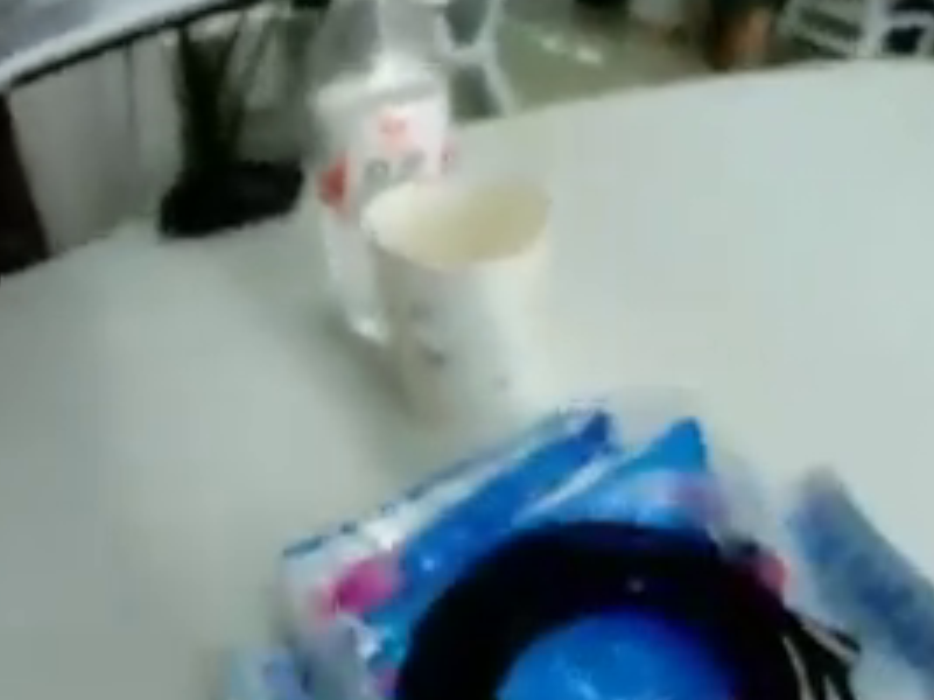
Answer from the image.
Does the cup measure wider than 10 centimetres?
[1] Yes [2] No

[2]

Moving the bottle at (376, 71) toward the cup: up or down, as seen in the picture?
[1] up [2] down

[2]

